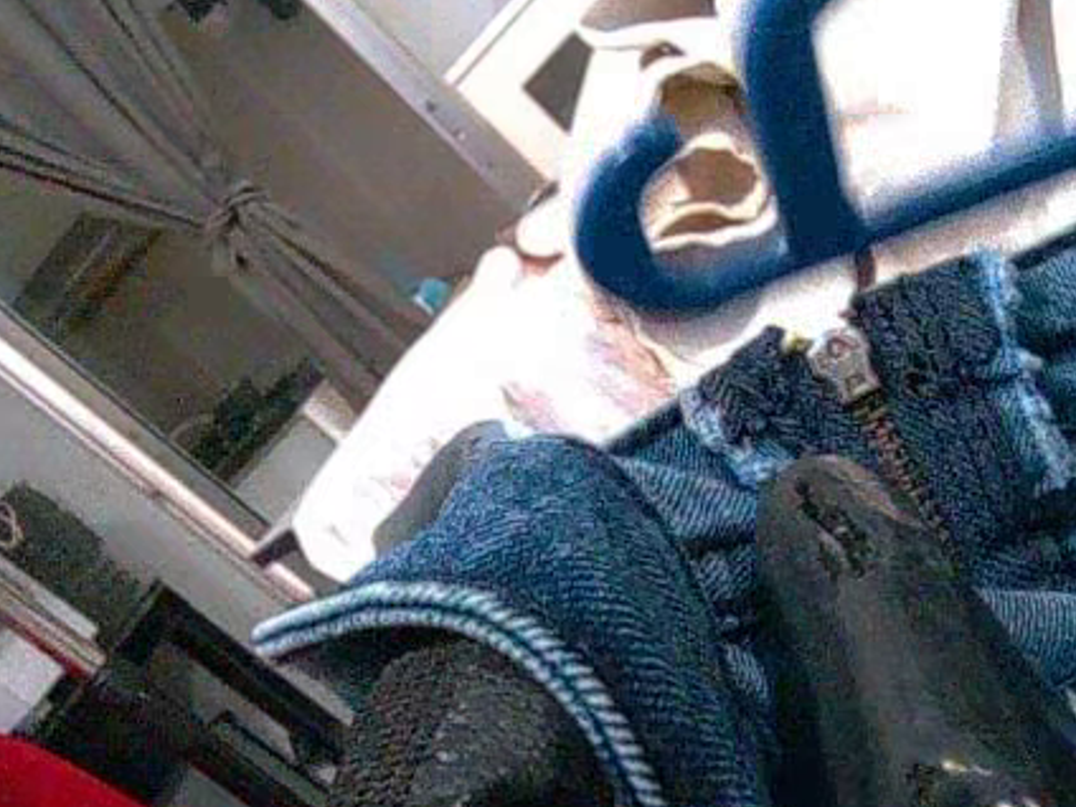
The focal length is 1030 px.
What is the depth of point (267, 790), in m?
0.672
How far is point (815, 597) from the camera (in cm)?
7.4
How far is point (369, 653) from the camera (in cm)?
7.3
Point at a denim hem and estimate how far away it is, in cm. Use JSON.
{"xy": [473, 615], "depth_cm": 6.8}
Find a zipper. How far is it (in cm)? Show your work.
Location: (838, 356)
Opposite edges: (825, 332), (941, 508)
Size in pixels = sqrt((941 - 825)^2 + (508 - 332)^2) = 211 px
Real size ≈ 2.5 cm
Distance from the camera = focal length * real size / size in pixels = 1030 * 2.5 / 211 = 12.2 cm
